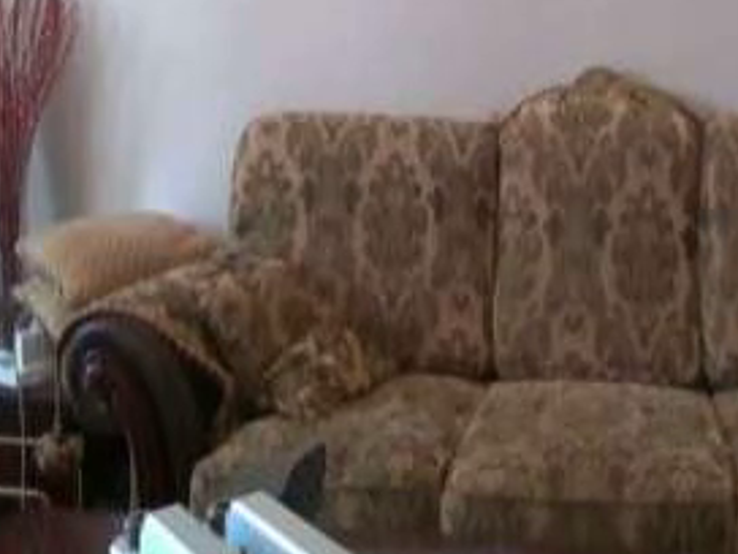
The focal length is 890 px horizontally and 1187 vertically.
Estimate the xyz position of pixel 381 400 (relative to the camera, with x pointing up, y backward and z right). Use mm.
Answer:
(-212, -2105, 34)

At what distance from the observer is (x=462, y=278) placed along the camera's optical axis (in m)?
2.348

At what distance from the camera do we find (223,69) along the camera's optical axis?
2837 mm

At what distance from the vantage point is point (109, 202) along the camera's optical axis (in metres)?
3.002

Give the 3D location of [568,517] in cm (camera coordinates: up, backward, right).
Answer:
(-34.0, -167.1, 38.0)

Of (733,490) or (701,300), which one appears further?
(701,300)

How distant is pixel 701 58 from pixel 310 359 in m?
1.286

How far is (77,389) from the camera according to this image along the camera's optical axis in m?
2.025

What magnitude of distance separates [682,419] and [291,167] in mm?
1166

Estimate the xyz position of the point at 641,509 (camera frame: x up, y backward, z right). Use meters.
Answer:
(-0.325, -1.630, 0.511)

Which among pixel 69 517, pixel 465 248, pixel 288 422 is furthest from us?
pixel 465 248

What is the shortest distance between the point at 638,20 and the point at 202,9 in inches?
53.52

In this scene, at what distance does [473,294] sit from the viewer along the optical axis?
2342mm

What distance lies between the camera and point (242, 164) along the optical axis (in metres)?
2.517

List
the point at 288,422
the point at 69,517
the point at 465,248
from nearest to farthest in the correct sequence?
1. the point at 69,517
2. the point at 288,422
3. the point at 465,248

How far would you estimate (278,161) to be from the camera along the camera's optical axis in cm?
249.4

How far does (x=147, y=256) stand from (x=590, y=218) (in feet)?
3.957

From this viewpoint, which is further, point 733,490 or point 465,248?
point 465,248

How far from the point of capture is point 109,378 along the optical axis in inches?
78.43

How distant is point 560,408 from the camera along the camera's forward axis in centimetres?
199.2

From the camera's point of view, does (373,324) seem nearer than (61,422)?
No

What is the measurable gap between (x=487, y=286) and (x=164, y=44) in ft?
4.089

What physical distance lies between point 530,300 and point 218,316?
791mm
